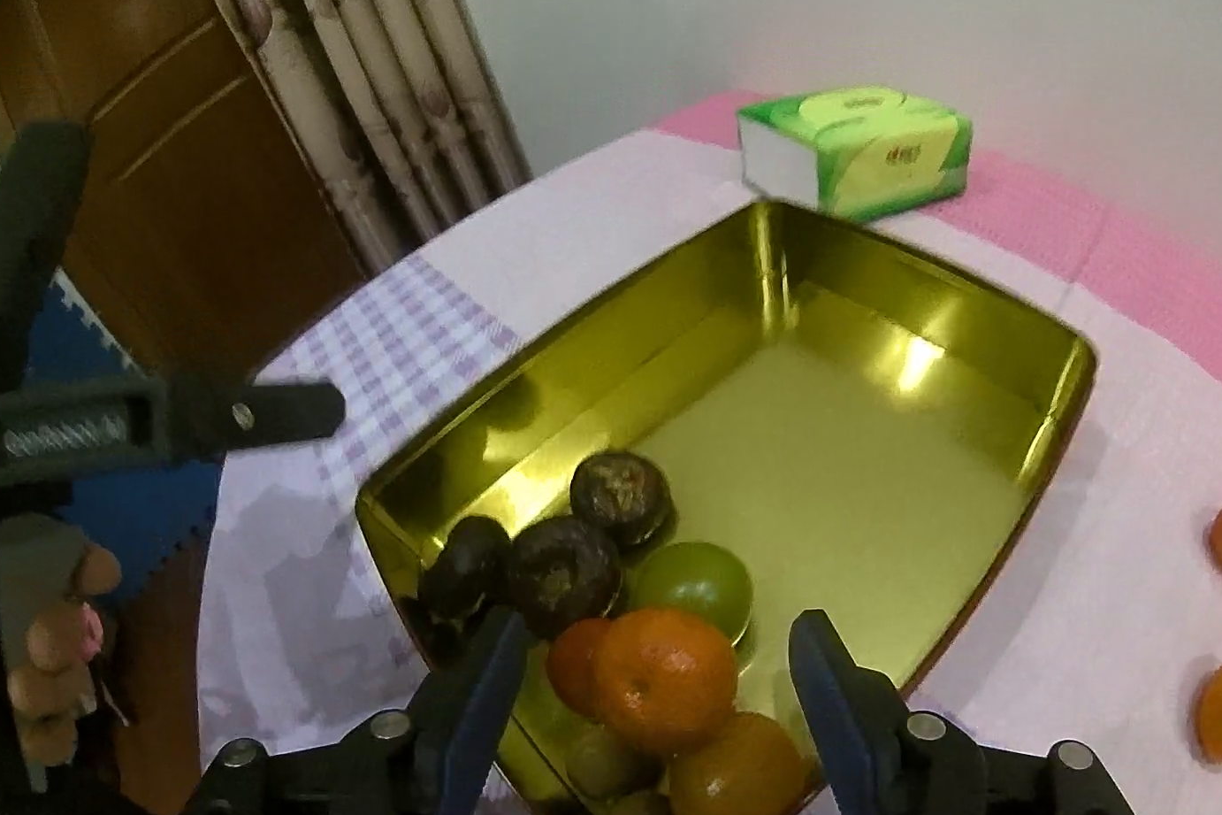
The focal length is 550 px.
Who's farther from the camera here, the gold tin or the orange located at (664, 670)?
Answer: The gold tin, by depth.
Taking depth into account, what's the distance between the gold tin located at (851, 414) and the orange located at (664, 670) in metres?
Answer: I get 0.140 m.
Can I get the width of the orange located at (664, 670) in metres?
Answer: It measures about 0.035 m.
